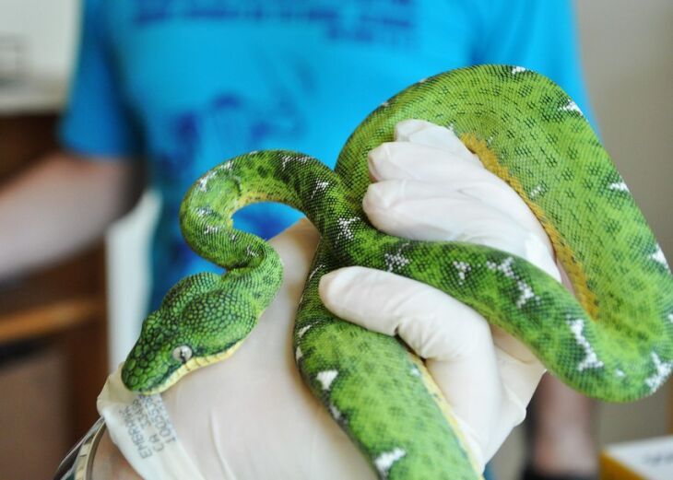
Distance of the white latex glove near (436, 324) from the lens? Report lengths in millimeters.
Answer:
391 millimeters
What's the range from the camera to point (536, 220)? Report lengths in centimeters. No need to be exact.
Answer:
44 centimeters
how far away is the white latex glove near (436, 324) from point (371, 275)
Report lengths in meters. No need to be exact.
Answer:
0.03 meters
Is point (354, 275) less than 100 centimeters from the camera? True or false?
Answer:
true
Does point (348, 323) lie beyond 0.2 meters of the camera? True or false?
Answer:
true
